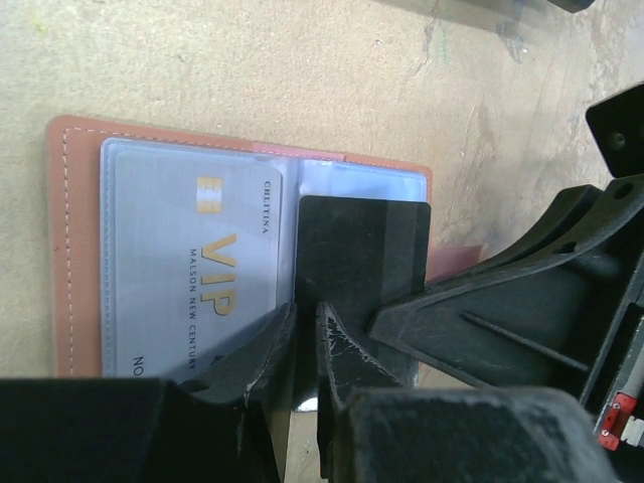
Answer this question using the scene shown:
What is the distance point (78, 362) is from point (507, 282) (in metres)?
0.148

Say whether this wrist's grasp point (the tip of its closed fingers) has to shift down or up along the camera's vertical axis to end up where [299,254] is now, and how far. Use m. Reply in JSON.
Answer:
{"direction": "up", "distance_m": 0.021}

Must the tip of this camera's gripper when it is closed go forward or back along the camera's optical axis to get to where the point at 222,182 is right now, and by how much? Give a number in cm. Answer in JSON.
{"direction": "back", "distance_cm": 2.5}

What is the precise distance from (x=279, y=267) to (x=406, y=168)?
8.6 centimetres

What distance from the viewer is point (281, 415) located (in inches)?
3.86

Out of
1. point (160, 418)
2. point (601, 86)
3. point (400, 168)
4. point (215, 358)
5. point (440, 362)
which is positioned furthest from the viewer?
point (601, 86)

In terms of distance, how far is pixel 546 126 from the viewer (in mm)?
278

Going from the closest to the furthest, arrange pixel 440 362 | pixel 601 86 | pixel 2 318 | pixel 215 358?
pixel 2 318 < pixel 215 358 < pixel 440 362 < pixel 601 86

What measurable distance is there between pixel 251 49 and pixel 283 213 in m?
0.057

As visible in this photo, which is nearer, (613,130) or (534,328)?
(534,328)

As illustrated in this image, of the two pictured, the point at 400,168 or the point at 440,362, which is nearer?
the point at 440,362

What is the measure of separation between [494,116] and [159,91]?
0.633 feet

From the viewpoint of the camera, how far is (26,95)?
0.321 feet

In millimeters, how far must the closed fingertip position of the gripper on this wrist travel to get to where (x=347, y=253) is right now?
28

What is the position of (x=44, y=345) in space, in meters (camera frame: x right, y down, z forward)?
(-0.077, 0.027, 0.105)

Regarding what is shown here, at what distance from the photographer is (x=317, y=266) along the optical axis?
14.9 centimetres

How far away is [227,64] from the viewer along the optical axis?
129 millimetres

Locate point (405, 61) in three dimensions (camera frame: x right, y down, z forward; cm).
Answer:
(3.6, -8.5, 18.1)

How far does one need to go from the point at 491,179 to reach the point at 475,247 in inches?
1.69

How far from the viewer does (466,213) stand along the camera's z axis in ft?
0.740

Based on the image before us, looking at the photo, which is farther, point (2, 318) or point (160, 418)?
point (2, 318)

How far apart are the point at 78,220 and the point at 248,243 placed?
0.049 m

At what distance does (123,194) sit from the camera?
0.105 meters

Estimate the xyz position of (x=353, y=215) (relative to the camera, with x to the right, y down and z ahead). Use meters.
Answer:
(0.011, -0.012, 0.156)

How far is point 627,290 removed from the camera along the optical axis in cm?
13.9

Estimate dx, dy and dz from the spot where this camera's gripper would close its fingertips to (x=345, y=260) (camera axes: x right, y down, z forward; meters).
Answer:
(0.016, -0.019, 0.007)

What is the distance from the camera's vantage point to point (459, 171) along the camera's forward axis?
21.7cm
